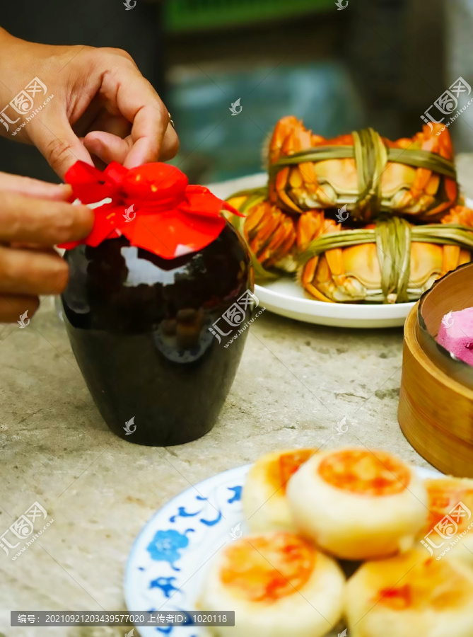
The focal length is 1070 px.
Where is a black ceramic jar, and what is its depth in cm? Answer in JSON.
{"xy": [159, 333], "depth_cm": 56.8}
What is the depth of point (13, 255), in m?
0.53
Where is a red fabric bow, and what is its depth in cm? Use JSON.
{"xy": [148, 208], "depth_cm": 56.6}
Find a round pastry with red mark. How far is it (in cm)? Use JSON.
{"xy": [358, 502], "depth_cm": 48.1}
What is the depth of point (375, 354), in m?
0.72
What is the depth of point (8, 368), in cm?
70.6
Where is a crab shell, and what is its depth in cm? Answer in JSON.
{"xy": [345, 179], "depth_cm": 75.4}
